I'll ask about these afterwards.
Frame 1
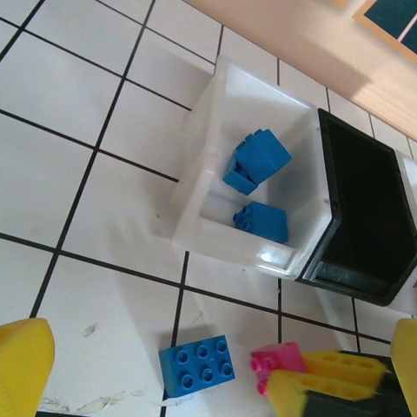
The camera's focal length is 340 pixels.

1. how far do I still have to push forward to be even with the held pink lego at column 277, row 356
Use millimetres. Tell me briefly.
That'd be 95 mm.
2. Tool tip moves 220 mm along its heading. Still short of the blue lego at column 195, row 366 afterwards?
no
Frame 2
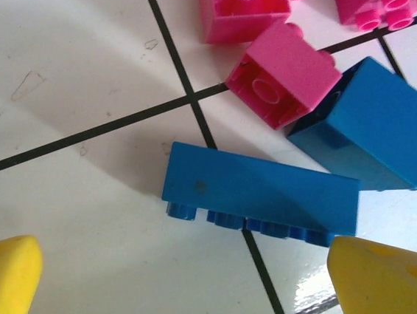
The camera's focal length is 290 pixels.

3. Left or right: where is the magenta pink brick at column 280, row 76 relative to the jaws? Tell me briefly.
I'm going with right.
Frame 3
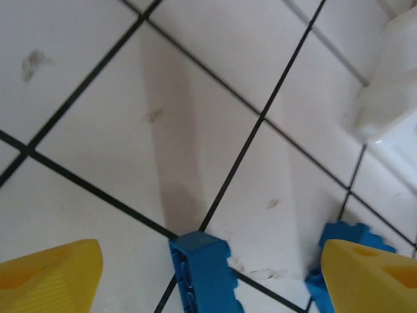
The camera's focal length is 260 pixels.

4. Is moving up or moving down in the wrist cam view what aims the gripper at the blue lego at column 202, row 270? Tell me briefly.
Move down in the image.
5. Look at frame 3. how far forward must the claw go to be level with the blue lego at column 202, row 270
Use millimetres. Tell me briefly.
Roughly 16 mm.
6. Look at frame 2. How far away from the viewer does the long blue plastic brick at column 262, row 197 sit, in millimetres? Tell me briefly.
Roughly 93 mm.
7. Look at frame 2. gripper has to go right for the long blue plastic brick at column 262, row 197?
yes
